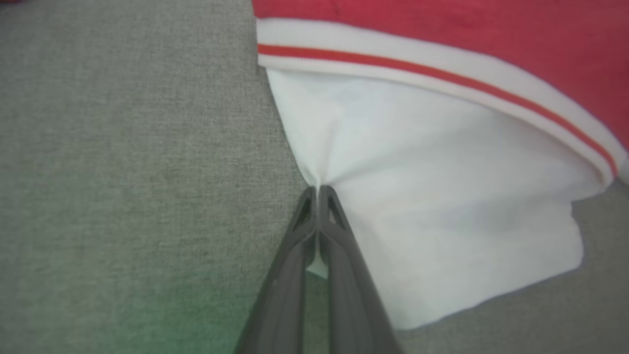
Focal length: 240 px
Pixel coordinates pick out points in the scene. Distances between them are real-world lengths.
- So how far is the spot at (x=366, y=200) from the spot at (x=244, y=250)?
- 52 millimeters.
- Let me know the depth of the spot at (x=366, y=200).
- 100 millimeters.
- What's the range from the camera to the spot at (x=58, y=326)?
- 77 millimeters.
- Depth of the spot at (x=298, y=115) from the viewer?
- 106 millimeters.
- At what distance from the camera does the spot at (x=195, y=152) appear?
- 95 millimeters.
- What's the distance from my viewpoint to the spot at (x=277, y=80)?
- 108 millimeters.
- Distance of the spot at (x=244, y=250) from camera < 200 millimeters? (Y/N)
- Y.
